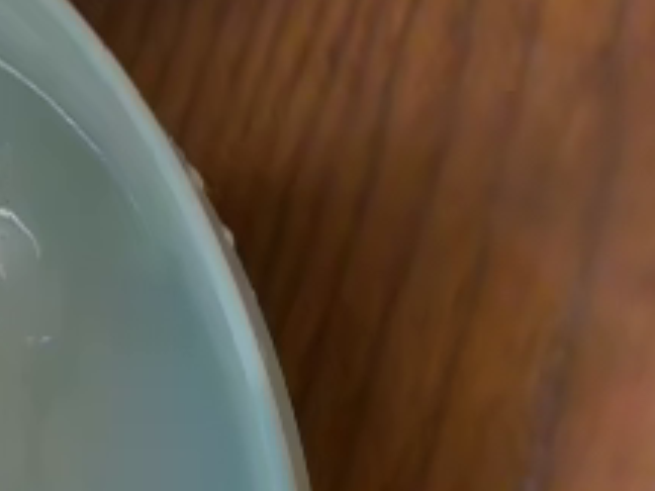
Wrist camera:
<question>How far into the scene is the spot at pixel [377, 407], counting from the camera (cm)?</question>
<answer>12.6 centimeters.</answer>
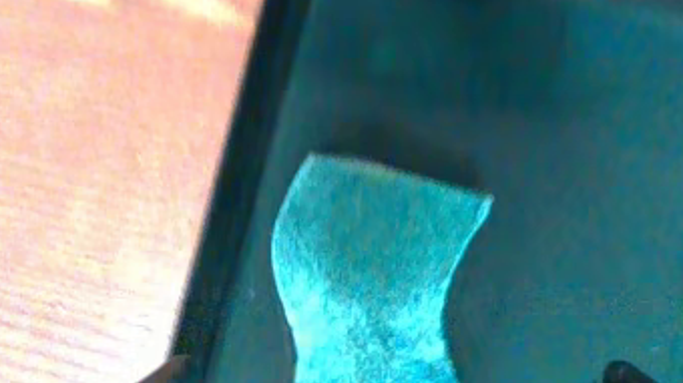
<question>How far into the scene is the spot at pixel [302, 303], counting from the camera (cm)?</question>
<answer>22.5 centimeters.</answer>
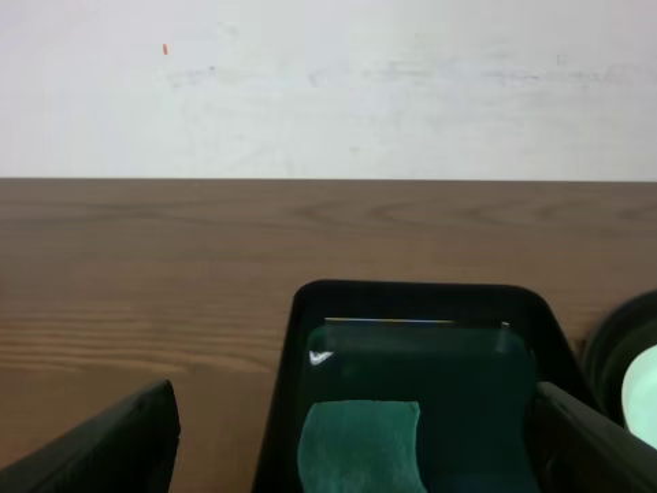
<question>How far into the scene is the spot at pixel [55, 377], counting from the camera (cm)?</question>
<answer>32.4 centimeters.</answer>
